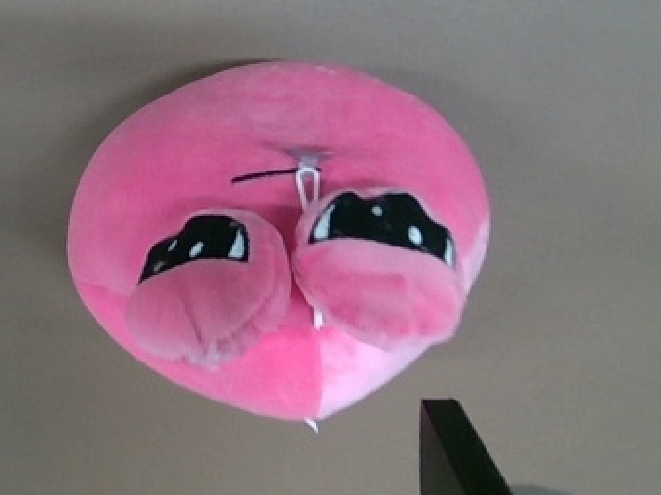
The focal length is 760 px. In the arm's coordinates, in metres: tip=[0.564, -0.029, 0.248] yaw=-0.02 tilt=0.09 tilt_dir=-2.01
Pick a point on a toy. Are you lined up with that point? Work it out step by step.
Toy: at (277, 232)
Going straight down, the gripper lands at: (217, 302)
Offset right in the picture ≈ 0.018 m
Offset up in the picture ≈ 0.011 m
Picture right, in the arm's axes = (cos(yaw), sin(yaw)) = (cos(-0.02), sin(-0.02)) = (1.000, -0.020)
Picture up, in the arm's axes = (-sin(yaw), cos(yaw)) = (0.020, 1.000)
Move = offset right × picture right + offset up × picture up = 0.018 × (1.000, -0.020) + 0.011 × (0.020, 1.000) = (0.018, 0.011) m
Goal = tip + move = (0.564, -0.029) + (0.018, 0.011) = (0.582, -0.018) m
Length of the move = √(0.018² + 0.011²) = 0.021 m
Lined up (within 0.02 m)? 0.021 ≥ 0.02, so no
